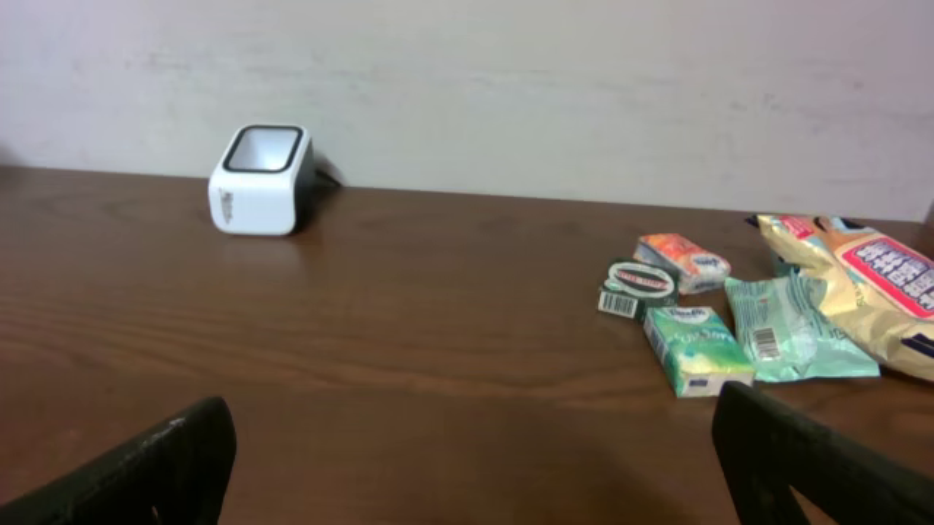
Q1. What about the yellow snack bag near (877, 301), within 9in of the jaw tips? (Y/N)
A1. N

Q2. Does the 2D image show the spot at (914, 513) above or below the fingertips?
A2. The spot at (914, 513) appears below the fingertips in the 2D image.

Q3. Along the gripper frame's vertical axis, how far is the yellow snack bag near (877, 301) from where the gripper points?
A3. Move 0.116m down.

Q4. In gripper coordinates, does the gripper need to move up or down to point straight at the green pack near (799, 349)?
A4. The gripper should go down.

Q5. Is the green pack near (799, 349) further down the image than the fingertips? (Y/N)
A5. N.

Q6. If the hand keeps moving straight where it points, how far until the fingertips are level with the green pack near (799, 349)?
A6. 0.213m forward.

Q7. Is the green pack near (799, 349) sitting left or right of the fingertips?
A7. Going by the photo, right.

